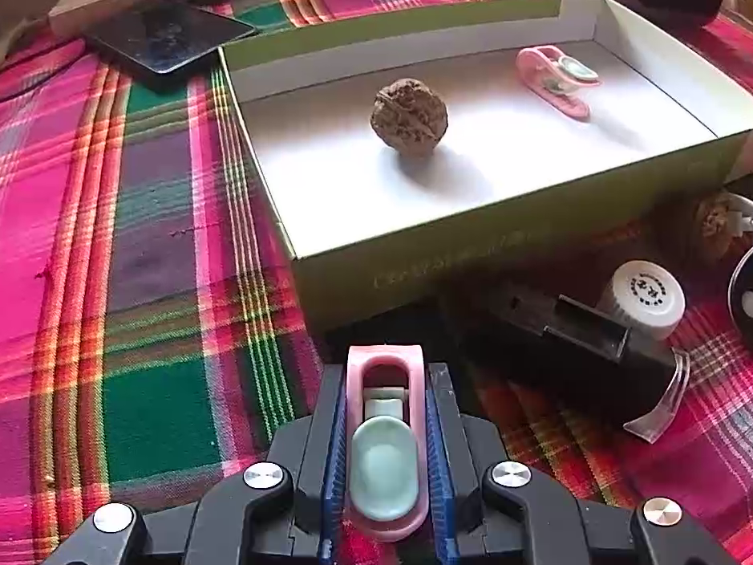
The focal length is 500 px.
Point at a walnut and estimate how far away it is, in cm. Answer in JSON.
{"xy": [410, 117], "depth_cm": 19.2}
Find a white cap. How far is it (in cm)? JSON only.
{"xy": [645, 292], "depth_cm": 14.0}
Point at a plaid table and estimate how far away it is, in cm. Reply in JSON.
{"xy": [63, 272], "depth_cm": 17.0}
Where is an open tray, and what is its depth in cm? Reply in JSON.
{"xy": [512, 208], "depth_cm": 14.5}
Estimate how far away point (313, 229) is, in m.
0.181
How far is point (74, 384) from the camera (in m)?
0.139
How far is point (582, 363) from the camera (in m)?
0.123
